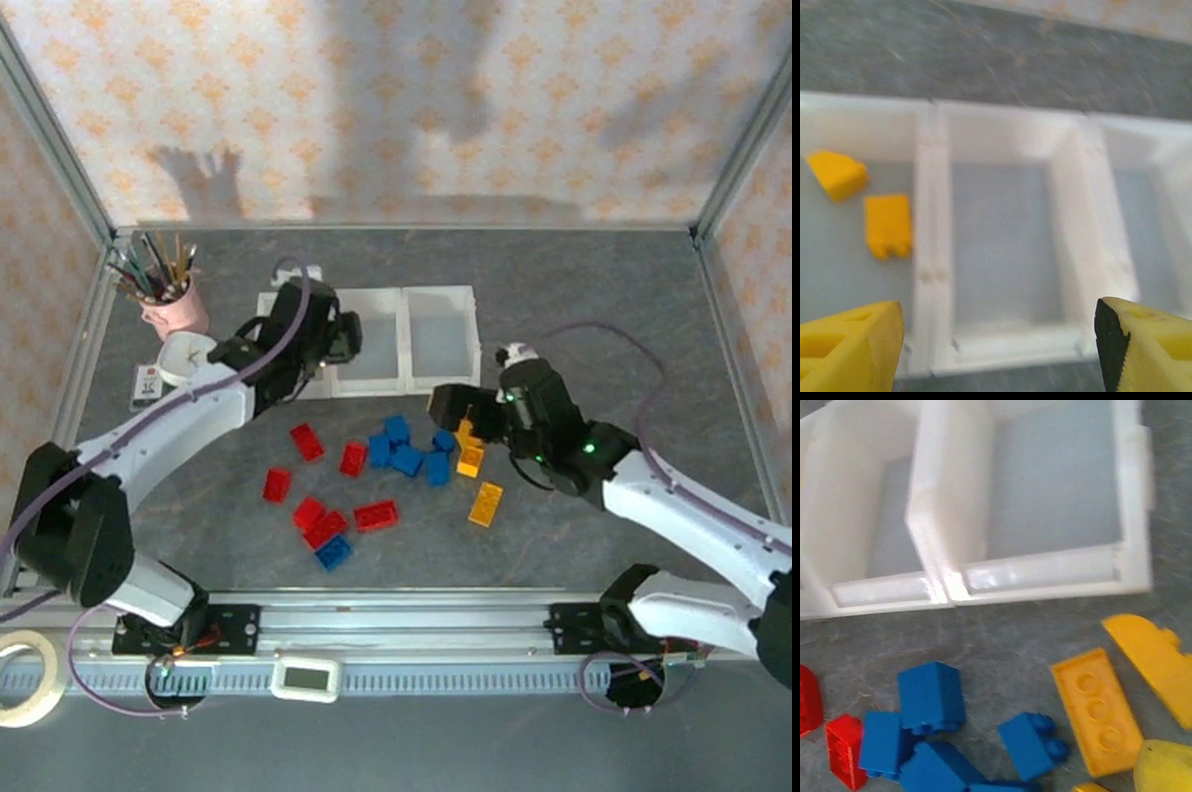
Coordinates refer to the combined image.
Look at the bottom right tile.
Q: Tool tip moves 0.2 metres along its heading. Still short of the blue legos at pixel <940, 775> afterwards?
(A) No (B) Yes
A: A
